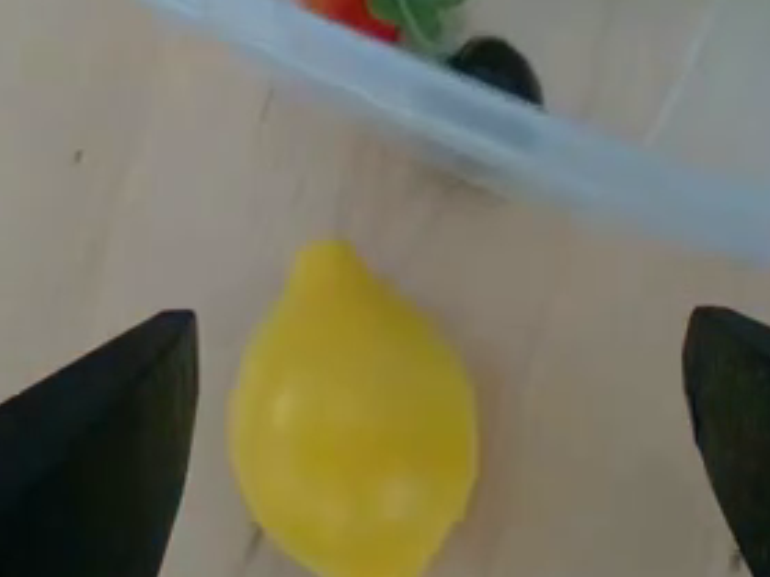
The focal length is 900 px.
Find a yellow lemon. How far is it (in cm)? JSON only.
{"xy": [357, 396], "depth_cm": 14.7}
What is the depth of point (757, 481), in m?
0.079
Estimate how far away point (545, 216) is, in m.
0.183
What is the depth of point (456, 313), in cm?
18.1
